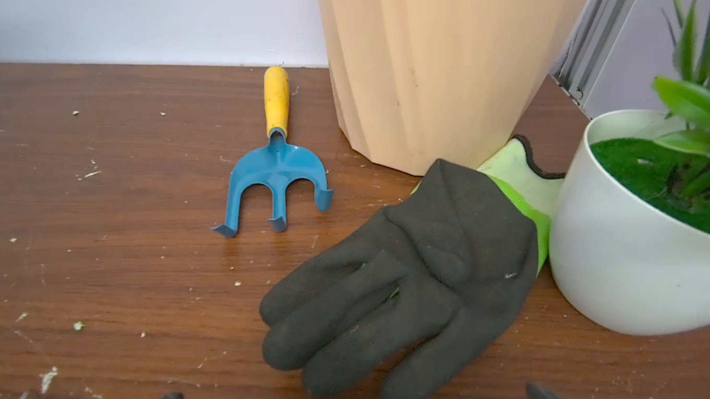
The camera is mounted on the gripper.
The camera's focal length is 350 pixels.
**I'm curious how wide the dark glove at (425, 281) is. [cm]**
9.4 centimetres

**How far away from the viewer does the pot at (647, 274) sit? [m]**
0.161 metres

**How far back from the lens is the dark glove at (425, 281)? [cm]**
19.6 centimetres

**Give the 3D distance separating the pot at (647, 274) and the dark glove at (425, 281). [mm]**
100 millimetres

